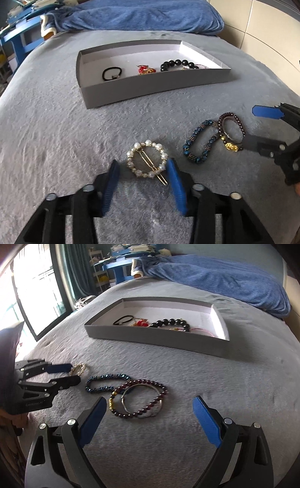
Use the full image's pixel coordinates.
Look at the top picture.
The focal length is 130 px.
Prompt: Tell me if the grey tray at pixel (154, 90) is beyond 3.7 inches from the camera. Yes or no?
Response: yes

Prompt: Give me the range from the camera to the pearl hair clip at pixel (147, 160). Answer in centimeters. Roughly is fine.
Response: Estimated at 13 centimeters.

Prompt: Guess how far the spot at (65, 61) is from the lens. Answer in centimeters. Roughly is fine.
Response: About 29 centimeters from the camera.

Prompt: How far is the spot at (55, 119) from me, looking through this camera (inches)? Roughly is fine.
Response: Depth: 6 inches.

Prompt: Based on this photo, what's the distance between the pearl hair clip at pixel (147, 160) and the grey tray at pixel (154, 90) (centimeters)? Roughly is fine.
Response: Approximately 11 centimeters.

